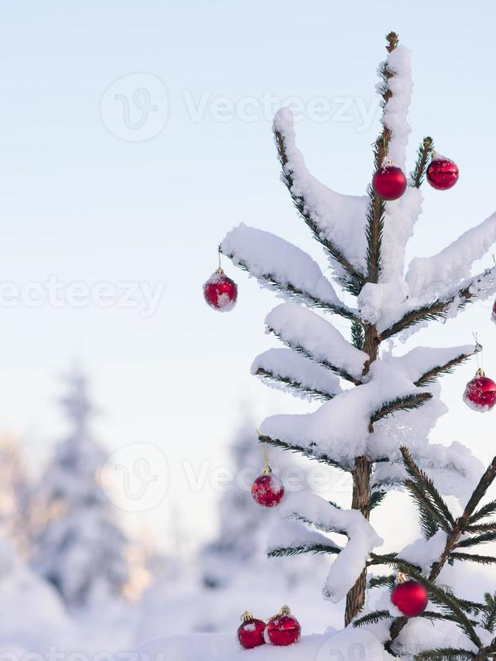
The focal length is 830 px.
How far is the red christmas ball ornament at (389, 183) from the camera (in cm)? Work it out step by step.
Edges: (371, 183), (407, 183)
Real span ≈ 13.7 cm
Apparent span = 407 − 371 = 36 px
Distance = focal length × real span / apparent span = 830 × 13.7 / 36 = 315.9 cm
